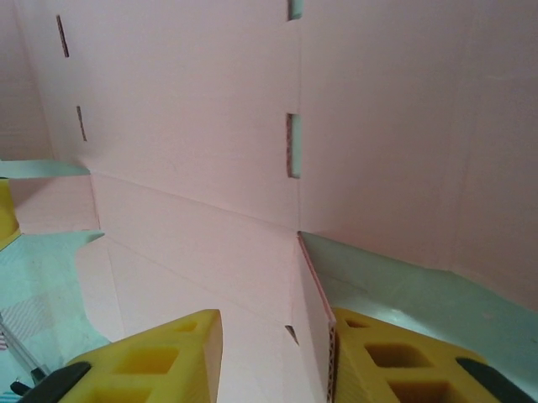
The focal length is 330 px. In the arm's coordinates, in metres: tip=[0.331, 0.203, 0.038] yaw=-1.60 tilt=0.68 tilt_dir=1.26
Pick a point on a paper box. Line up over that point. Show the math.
Paper box: pixel (186, 110)
Going straight down, the gripper lands at: (301, 301)
Error right in the picture ≈ -0.061 m
Error up in the picture ≈ 0.059 m
Picture right, in the arm's axes = (cos(yaw), sin(yaw)) = (cos(-1.60), sin(-1.60)) = (-0.029, -1.000)
Picture up, in the arm's axes = (-sin(yaw), cos(yaw)) = (1.000, -0.029)
Move = error right * picture right + error up * picture up = -0.061 * (-0.029, -1.000) + 0.059 * (1.000, -0.029) = (0.061, 0.059) m
New position = tip + move = (0.331, 0.203) + (0.061, 0.059) = (0.392, 0.262) m
Distance to move = sqrt(0.061^2 + 0.059^2) = 0.085 m
Already lined up (within 0.02 m)? 0.085 >= 0.02, so no
